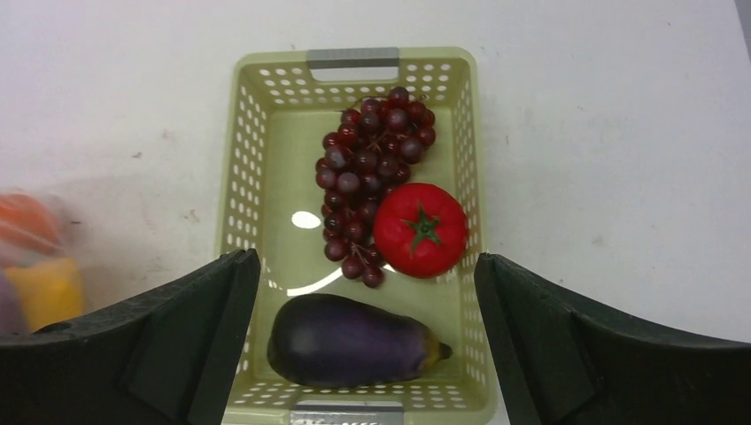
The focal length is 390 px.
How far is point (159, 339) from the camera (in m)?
0.080
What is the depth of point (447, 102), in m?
0.389
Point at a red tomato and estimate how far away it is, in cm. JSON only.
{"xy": [421, 230], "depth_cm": 30.9}
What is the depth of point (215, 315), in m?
0.109
